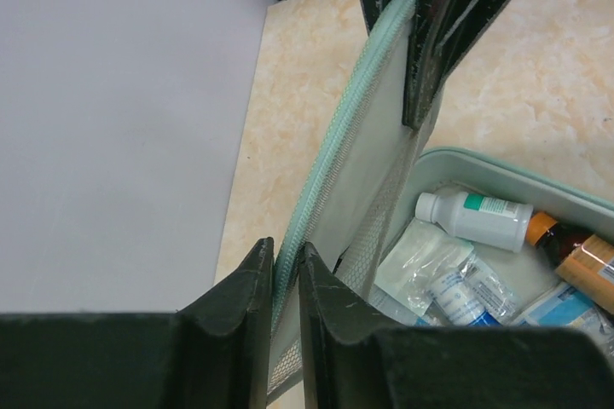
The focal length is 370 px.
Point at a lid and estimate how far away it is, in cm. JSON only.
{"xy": [542, 221], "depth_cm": 31.9}
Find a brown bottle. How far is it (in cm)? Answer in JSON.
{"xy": [593, 266], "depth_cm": 28.7}
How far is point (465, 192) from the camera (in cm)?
35.6
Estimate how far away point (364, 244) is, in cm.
21.2
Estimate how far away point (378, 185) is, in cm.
20.2
